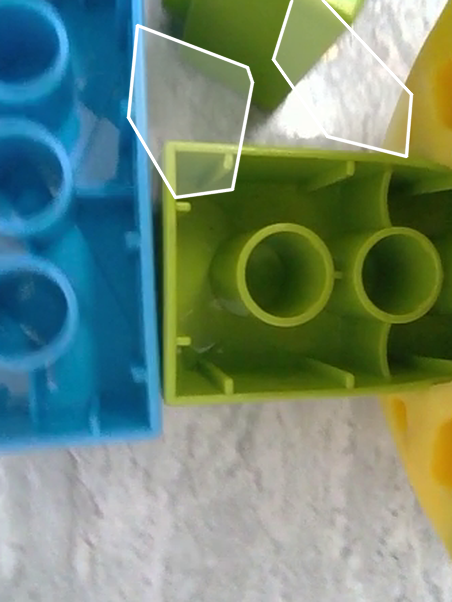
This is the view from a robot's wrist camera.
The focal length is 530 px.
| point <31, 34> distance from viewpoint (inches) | 2.7 |
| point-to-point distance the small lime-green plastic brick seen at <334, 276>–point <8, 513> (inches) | 2.4 |
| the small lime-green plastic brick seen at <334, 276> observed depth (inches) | 2.9 |
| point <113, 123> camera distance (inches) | 3.3 |
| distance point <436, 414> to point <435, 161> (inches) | 1.3 |
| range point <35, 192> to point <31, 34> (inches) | 0.9 |
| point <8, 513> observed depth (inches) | 3.2 |
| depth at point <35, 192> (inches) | 3.1 |
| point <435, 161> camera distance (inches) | 2.7 |
